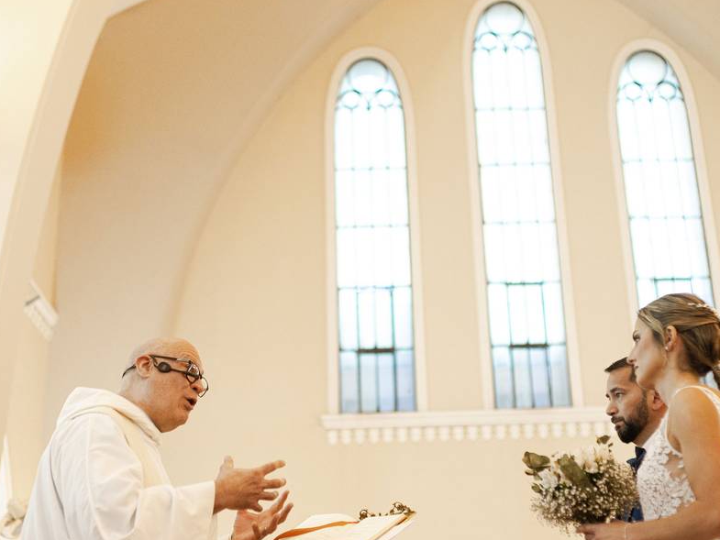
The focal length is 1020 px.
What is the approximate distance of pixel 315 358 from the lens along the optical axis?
942cm

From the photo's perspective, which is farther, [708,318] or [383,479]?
[383,479]

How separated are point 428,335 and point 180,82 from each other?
319 centimetres

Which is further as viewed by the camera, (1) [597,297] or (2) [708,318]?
(1) [597,297]

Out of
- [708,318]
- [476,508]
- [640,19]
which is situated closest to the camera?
[708,318]

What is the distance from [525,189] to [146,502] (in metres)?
7.45

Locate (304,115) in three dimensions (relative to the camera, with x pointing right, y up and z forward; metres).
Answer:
(-0.55, 1.54, 10.17)

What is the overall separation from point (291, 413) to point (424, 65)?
375cm

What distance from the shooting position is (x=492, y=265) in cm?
980

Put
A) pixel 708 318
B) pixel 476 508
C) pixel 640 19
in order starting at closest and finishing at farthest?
pixel 708 318 < pixel 476 508 < pixel 640 19

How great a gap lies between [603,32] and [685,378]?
8004 mm

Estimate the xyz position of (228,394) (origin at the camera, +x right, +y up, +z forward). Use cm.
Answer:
(-118, -113, 923)

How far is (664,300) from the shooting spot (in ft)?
10.4

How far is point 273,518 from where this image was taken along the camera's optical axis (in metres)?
3.55

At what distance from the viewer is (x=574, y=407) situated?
30.0 feet

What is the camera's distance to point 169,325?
9320 mm

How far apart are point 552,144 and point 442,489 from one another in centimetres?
358

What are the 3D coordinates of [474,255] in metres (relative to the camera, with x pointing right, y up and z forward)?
(1.09, 0.14, 9.68)

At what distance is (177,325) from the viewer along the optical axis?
9444 mm

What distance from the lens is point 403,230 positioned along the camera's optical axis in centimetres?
991

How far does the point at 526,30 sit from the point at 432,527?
511cm

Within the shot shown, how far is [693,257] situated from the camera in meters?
9.83

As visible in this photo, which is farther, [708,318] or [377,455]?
[377,455]
